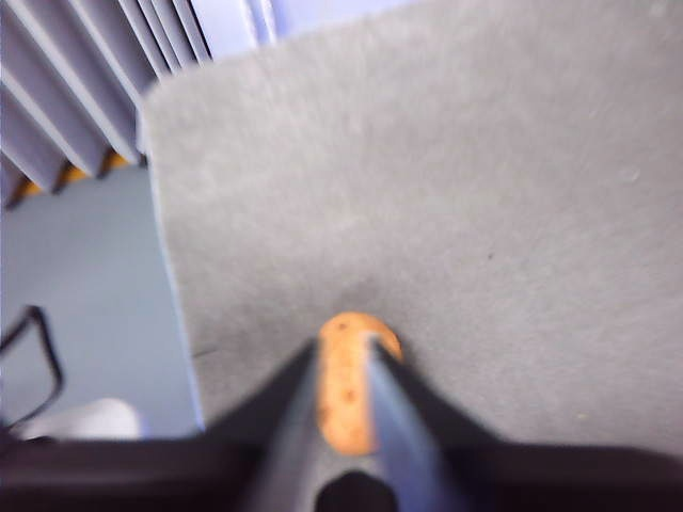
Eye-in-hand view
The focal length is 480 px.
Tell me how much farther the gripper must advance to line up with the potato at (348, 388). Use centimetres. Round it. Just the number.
14
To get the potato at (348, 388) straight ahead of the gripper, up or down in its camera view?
down
